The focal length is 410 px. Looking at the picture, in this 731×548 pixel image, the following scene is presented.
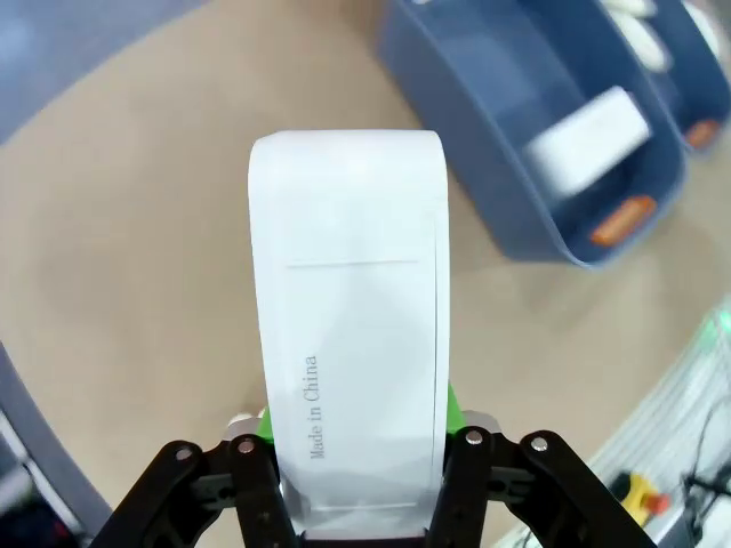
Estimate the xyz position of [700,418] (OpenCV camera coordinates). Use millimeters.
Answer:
(693, 285, 617)

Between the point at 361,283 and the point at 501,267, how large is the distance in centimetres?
28.7

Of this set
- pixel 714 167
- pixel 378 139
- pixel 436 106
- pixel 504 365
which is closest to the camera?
pixel 378 139

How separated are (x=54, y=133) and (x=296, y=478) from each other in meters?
0.354

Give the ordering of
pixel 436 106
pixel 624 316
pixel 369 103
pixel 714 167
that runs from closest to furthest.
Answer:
pixel 436 106 < pixel 369 103 < pixel 624 316 < pixel 714 167

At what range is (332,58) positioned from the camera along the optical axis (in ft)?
1.050

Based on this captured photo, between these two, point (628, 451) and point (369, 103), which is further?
point (628, 451)

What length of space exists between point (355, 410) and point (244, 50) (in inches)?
12.64

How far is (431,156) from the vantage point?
92 mm

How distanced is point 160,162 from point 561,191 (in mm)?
313

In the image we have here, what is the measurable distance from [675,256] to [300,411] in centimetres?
50.3

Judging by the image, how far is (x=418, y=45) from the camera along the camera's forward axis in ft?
0.845

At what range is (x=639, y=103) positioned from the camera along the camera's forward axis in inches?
12.09

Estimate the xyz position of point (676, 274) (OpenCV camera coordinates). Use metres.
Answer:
(0.382, -0.007, 0.407)

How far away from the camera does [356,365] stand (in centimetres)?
10.0

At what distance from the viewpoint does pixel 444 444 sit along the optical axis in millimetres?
108

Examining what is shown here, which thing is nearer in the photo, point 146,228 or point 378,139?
point 378,139

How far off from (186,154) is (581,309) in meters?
0.388

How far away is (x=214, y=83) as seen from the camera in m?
0.301

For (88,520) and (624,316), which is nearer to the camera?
(624,316)

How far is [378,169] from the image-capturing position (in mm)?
91

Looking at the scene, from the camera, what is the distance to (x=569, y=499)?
83 mm

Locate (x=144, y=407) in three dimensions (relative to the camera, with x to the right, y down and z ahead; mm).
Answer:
(-180, 103, 294)
